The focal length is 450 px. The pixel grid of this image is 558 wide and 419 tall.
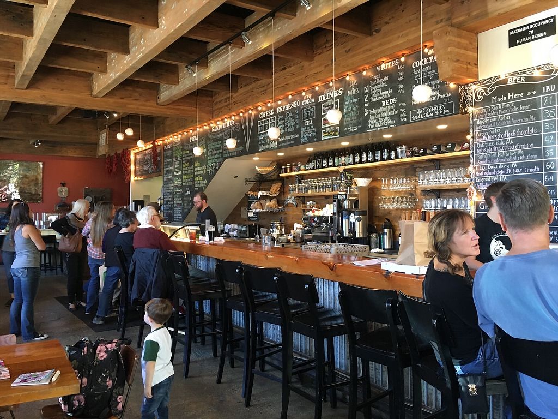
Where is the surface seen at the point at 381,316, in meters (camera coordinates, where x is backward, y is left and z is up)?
(-2.30, -0.52, -0.55)

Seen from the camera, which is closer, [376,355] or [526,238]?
[526,238]

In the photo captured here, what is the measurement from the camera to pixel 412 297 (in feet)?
8.79

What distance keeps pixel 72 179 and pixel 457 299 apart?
41.7 ft

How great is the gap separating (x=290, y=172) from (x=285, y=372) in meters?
5.00

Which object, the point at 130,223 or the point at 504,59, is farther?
the point at 130,223

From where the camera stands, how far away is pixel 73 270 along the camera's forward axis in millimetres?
6512

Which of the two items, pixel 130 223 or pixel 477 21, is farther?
pixel 130 223

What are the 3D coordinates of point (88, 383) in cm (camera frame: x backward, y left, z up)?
(-205, 87, -79)

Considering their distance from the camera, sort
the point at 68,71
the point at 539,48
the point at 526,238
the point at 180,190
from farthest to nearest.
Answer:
the point at 180,190
the point at 68,71
the point at 539,48
the point at 526,238

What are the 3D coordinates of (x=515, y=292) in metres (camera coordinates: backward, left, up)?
(-1.63, -0.85, -0.30)

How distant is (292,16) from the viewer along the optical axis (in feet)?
14.8

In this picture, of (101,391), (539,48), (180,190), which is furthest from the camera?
(180,190)

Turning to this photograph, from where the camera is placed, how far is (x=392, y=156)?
581 centimetres

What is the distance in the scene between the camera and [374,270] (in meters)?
2.91

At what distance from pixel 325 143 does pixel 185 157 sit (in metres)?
4.09

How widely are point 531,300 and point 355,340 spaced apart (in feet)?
3.70

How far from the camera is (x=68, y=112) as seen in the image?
29.1 ft

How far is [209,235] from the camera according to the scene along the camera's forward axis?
5.50 meters

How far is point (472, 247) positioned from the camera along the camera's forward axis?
2113mm

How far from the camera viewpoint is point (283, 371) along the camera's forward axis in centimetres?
295

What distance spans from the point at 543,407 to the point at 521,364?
17 cm

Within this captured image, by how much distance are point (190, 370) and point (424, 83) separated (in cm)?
353
